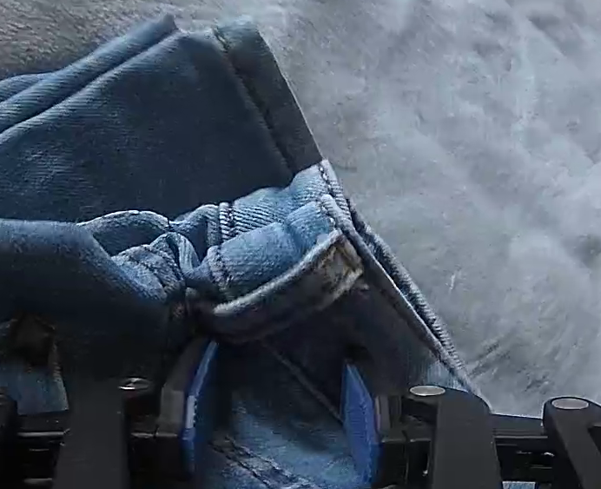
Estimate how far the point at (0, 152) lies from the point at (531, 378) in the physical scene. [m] 0.239 m
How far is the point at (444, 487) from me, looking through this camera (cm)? 7.4 cm
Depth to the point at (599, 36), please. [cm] 54.8 cm
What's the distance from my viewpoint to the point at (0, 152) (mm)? 132 mm
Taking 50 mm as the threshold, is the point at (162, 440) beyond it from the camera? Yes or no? yes
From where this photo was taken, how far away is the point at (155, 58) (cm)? 14.5 cm
